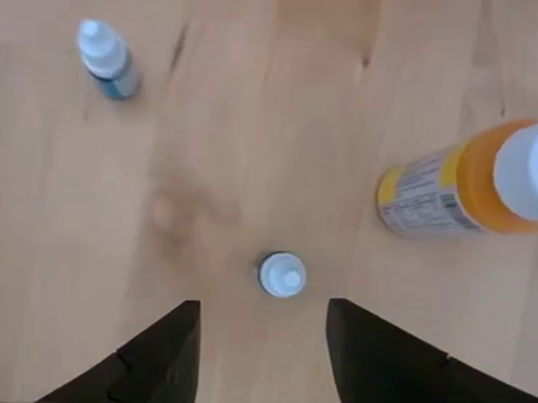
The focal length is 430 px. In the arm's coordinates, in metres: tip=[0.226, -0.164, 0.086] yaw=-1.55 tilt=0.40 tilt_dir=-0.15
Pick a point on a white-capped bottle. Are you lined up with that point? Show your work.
White-capped bottle: pixel (282, 275)
Where the gripper would land: (220, 294)
Offset right in the image ≈ 0.022 m
Offset up in the image ≈ 0.010 m
Image right, in the arm's axes = (cos(yaw), sin(yaw)) = (cos(-1.55), sin(-1.55)) = (0.021, -1.000)
Image up, in the arm's axes = (-sin(yaw), cos(yaw)) = (1.000, 0.021)
Move = offset right * image right + offset up * image up = 0.022 * (0.021, -1.000) + 0.010 * (1.000, 0.021) = (0.010, -0.022) m
Target = tip + move = (0.226, -0.164) + (0.010, -0.022) = (0.236, -0.186) m
Length of the move = sqrt(0.010^2 + (-0.022)^2) = 0.024 m
Lined up (within 0.02 m)? 0.024 >= 0.02, so no
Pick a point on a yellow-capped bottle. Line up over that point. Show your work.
Yellow-capped bottle: pixel (495, 176)
Where the gripper would land: (220, 294)
Offset right in the image ≈ 0.075 m
Offset up in the image ≈ 0.039 m
Image right, in the arm's axes = (cos(yaw), sin(yaw)) = (cos(-1.55), sin(-1.55)) = (0.021, -1.000)
Image up, in the arm's axes = (-sin(yaw), cos(yaw)) = (1.000, 0.021)
Move = offset right * image right + offset up * image up = 0.075 * (0.021, -1.000) + 0.039 * (1.000, 0.021) = (0.041, -0.074) m
Target = tip + move = (0.226, -0.164) + (0.041, -0.074) = (0.267, -0.238) m
Length of the move = sqrt(0.041^2 + (-0.074)^2) = 0.085 m
Lined up before moving (within 0.02 m)? 0.085 >= 0.02, so no
